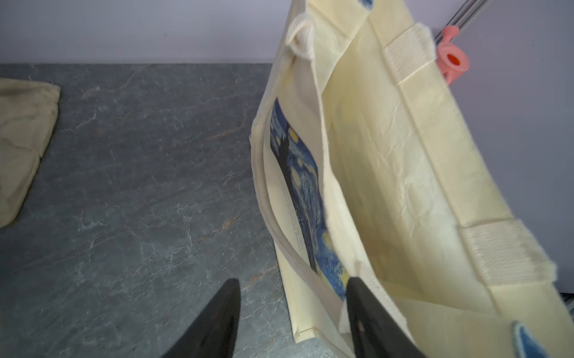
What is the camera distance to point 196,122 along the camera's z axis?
0.417 meters

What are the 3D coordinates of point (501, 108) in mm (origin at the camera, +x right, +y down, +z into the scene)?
(552, -165, 518)

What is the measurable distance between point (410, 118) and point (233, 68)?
44.1 cm

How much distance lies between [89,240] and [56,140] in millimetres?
183

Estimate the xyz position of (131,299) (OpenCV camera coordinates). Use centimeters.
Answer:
(-23.1, 16.9, 29.4)

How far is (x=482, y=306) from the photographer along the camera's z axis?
0.141 metres

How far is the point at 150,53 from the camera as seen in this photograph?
1.453ft

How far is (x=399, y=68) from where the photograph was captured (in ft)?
0.595

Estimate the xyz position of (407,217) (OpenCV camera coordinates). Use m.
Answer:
(0.109, 0.035, 0.183)

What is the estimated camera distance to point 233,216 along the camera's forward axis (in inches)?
14.51

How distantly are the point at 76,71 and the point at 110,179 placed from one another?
236mm

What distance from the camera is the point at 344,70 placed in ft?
0.776

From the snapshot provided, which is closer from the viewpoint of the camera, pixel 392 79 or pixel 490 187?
pixel 490 187

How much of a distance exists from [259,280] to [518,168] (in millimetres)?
683

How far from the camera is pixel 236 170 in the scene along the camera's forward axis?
401 millimetres

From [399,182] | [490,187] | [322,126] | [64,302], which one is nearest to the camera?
[322,126]

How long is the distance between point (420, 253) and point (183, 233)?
338 mm

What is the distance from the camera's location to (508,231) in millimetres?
133

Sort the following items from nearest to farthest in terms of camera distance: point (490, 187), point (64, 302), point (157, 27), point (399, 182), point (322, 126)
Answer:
point (322, 126)
point (490, 187)
point (399, 182)
point (64, 302)
point (157, 27)

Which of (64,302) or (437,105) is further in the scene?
(64,302)

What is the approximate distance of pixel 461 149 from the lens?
0.153 metres

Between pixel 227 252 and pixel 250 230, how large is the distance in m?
0.050

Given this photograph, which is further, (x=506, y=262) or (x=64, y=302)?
(x=64, y=302)
